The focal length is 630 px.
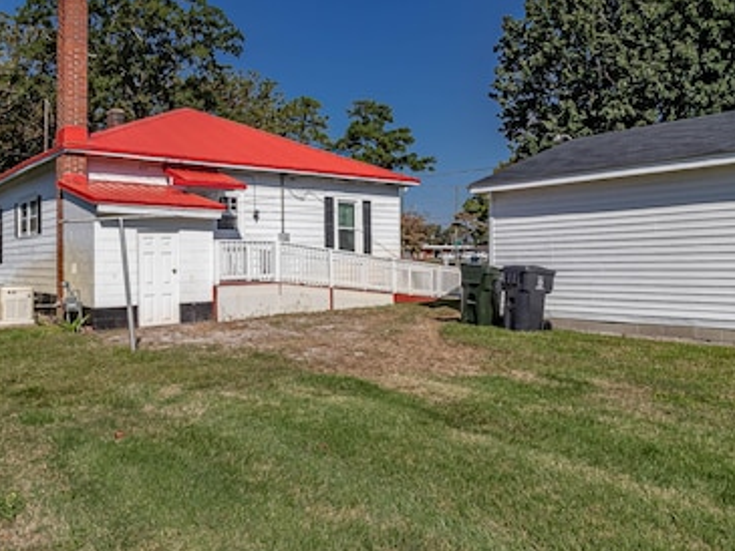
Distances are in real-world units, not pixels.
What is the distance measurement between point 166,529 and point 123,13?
121ft

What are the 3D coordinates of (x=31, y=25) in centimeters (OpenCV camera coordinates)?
(-1891, -1407, 3395)

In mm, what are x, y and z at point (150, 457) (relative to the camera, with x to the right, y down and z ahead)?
(-1606, 1337, 4576)

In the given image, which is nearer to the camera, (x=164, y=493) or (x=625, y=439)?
(x=164, y=493)

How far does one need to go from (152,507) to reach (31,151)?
118 feet

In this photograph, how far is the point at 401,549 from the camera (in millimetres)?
3240

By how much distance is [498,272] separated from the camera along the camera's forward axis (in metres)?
12.1

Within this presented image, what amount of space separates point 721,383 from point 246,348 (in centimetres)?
620

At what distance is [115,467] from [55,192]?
10542 millimetres

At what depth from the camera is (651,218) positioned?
10962 mm

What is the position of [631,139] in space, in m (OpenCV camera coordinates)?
(5.30, -2.76, 12.99)

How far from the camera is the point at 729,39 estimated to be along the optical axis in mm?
24932

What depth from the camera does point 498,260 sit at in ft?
43.8

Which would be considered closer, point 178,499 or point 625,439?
point 178,499

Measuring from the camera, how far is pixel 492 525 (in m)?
3.51

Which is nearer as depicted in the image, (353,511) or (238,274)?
(353,511)

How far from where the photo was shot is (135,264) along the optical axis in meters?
12.0

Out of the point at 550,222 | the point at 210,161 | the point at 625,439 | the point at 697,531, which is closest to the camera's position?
the point at 697,531

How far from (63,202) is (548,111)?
70.3ft

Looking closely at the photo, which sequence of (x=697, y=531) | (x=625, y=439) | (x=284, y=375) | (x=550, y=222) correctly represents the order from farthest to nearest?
(x=550, y=222) → (x=284, y=375) → (x=625, y=439) → (x=697, y=531)

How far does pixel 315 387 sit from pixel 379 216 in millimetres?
12694

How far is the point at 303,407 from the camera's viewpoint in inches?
237

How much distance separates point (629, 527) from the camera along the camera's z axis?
351cm
